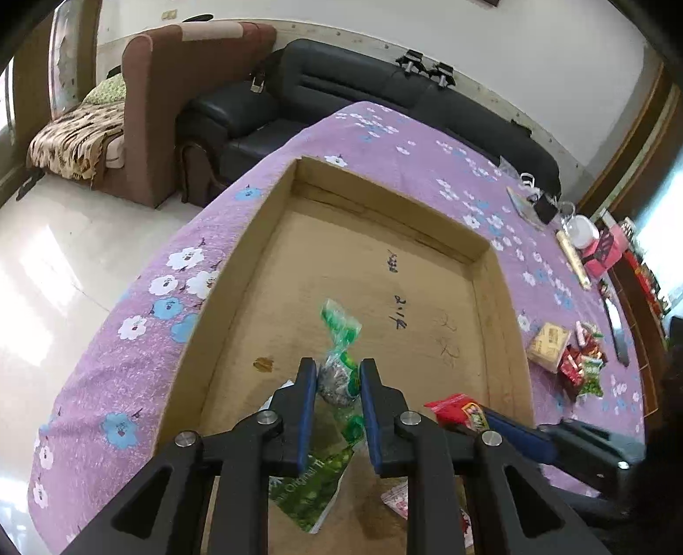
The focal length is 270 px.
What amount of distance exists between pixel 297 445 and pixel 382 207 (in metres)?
0.205

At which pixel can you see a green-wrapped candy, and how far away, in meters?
(338,375), 0.110 meters

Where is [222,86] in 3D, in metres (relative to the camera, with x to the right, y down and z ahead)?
(-0.582, -0.971, 1.001)

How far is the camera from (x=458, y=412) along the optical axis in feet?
0.382

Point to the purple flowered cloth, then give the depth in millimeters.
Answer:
[135,358], 111 millimeters

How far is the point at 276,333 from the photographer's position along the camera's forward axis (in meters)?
0.151

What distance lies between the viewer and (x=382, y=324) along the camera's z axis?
0.178 m

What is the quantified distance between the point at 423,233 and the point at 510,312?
0.352 ft

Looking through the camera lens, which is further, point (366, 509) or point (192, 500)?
point (366, 509)

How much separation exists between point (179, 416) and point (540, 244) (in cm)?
54.5

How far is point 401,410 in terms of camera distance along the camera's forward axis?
8.2cm

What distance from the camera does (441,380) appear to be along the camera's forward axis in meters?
0.166

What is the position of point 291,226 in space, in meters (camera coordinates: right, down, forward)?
(-0.039, -0.040, 0.208)

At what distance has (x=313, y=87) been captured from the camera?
3.845ft

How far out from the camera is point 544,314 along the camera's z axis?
0.270 metres

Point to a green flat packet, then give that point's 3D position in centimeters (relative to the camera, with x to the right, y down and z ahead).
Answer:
(312, 489), at (-1.2, 8.7, 8.6)

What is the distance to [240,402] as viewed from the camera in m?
0.121

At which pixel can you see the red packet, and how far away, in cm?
(459, 408), 11.9 cm

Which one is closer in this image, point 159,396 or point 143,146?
point 159,396

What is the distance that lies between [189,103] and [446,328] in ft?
4.304

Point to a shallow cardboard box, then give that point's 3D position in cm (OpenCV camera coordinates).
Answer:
[271,222], at (-5.0, -4.0, 18.6)

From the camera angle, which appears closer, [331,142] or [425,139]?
[331,142]
